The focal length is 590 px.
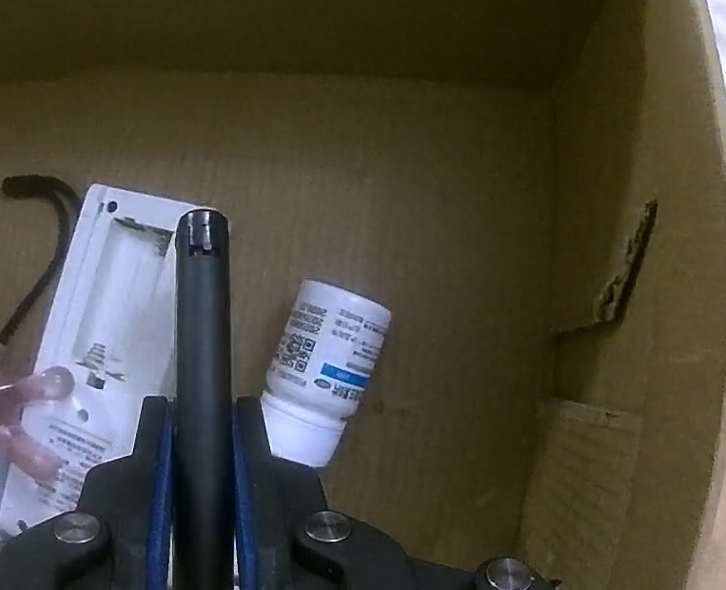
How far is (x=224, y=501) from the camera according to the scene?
10.3 cm

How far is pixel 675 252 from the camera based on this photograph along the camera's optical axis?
0.09 meters

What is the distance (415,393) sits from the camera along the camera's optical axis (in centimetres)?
17.0

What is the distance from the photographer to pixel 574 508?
0.407ft

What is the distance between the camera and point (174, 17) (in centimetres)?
15.3

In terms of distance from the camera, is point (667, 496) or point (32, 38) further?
point (32, 38)

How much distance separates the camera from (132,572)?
0.07 metres

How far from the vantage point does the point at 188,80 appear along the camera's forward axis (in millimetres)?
189

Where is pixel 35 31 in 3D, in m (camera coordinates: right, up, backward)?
(-0.104, 0.088, -0.157)

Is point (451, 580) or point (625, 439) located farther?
point (625, 439)

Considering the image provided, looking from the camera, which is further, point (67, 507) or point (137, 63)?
point (137, 63)

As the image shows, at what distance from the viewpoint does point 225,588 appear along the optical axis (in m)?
0.10

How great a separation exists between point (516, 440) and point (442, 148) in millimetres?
90

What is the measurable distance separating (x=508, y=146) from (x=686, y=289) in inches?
4.06

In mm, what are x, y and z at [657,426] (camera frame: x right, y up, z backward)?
(53, -22, -92)

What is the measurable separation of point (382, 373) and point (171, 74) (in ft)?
0.41

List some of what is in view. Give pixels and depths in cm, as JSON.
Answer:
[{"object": "black cylinder", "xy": [203, 359], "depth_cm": 11.1}]
